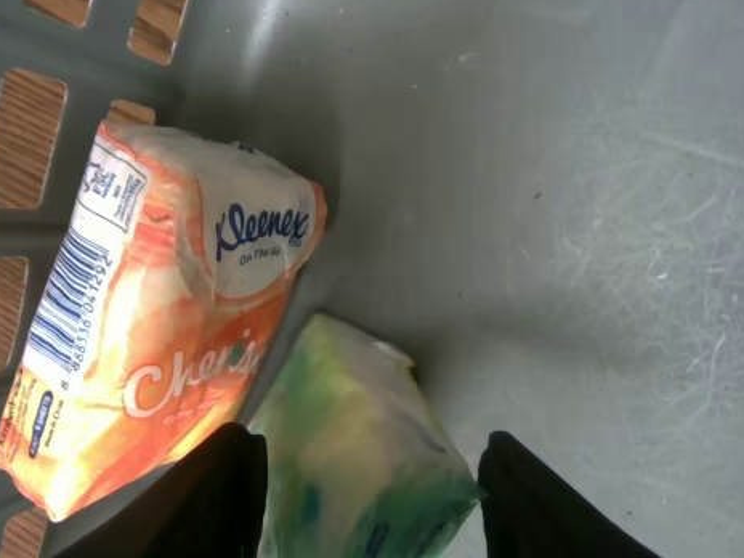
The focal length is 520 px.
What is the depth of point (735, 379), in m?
0.112
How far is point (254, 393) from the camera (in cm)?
13.6
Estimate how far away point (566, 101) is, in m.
0.116
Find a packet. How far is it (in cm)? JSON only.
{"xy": [196, 230], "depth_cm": 9.1}
